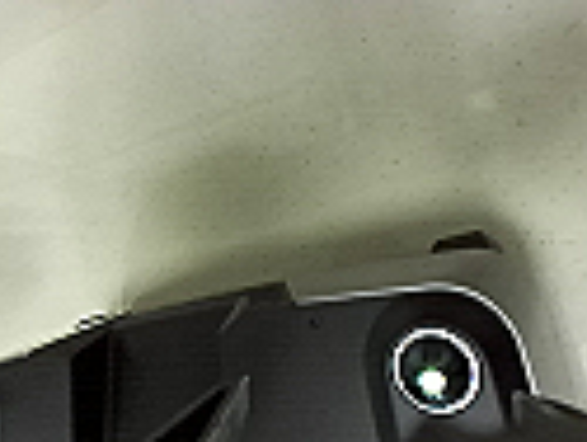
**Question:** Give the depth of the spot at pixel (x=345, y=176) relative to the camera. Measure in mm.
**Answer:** 619

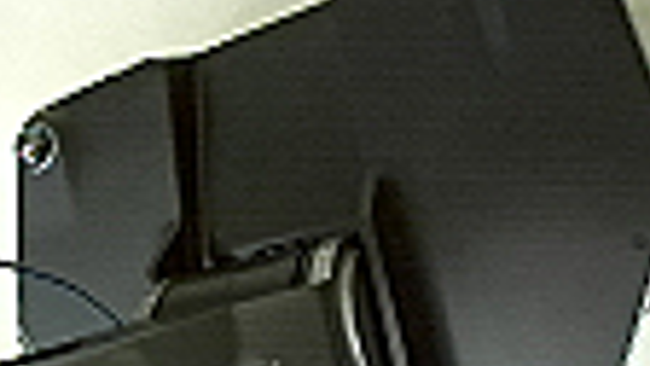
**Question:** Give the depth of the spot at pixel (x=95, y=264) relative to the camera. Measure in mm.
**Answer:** 553

